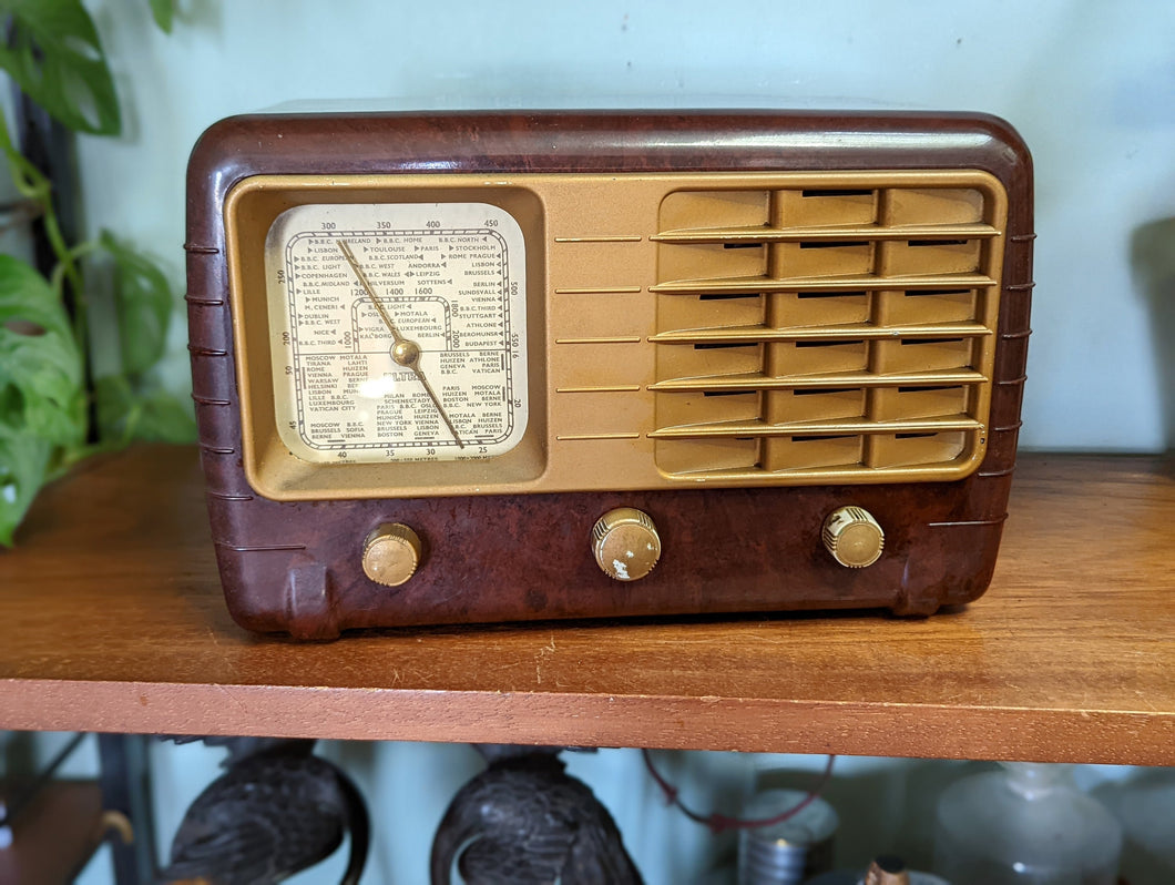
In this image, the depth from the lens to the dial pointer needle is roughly sixty-one centimetres.
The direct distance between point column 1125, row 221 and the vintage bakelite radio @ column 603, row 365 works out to thirty-six centimetres.
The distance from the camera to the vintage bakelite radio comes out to sixty-one centimetres.
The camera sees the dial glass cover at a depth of sixty-one centimetres.
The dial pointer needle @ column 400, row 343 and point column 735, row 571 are sixteen centimetres apart.
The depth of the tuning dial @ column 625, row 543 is sixty-one centimetres.
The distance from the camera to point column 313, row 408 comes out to sixty-two centimetres.
